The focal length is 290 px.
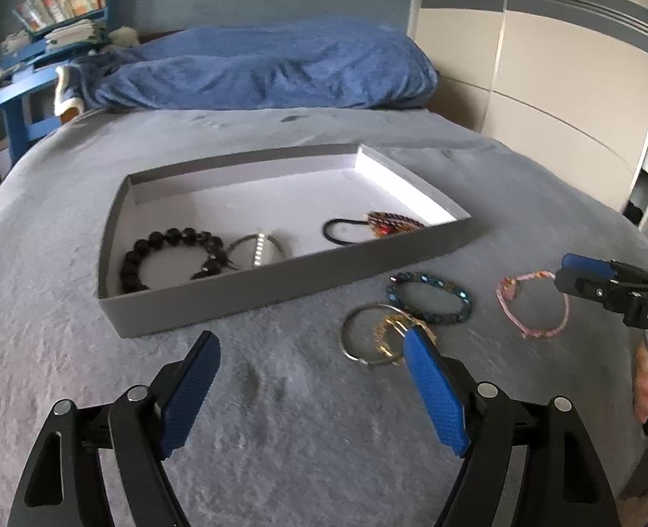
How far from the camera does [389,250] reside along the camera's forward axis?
0.665 feet

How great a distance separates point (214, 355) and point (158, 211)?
0.696 ft

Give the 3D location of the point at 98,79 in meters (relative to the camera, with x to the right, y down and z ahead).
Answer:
(-0.738, -0.606, 0.589)

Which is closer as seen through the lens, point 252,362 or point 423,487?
point 423,487

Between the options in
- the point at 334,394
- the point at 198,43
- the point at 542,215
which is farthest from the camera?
the point at 198,43

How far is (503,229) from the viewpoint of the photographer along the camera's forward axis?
0.306 m

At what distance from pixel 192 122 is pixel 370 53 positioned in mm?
698

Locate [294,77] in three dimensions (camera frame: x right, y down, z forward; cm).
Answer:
(-9.2, -62.1, 82.8)

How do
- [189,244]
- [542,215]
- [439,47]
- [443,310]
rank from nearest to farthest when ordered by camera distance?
[443,310]
[189,244]
[542,215]
[439,47]

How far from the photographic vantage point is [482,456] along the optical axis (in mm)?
47

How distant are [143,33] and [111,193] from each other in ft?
4.995

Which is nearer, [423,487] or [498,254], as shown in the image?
[423,487]

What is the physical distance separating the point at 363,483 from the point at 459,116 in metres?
1.811

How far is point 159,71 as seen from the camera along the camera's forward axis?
26.86 inches

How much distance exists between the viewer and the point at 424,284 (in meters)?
0.216

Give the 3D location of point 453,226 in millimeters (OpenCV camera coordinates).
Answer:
(109, -31, 227)

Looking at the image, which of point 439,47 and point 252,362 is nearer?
point 252,362

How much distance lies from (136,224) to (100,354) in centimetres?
14.6

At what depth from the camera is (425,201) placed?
0.937 ft

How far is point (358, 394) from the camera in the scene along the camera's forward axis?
141 millimetres

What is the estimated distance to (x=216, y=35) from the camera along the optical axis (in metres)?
0.825

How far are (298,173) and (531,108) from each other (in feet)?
4.424

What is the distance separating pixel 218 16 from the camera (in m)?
1.107
